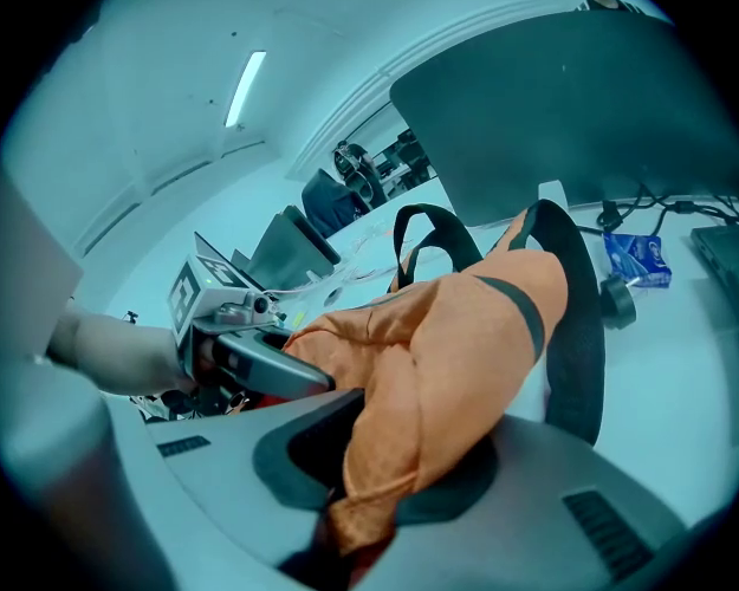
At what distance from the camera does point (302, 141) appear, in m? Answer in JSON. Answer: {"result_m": 2.65}
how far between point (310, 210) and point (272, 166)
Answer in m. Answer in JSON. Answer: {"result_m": 2.96}
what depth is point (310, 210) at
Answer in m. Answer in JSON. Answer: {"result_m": 1.25}
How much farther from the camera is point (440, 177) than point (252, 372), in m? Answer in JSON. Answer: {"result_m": 0.10}
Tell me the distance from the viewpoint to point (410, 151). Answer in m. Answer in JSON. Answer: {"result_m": 1.86}
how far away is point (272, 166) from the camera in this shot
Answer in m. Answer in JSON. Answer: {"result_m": 2.89}
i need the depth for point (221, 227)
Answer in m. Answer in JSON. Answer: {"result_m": 2.31}
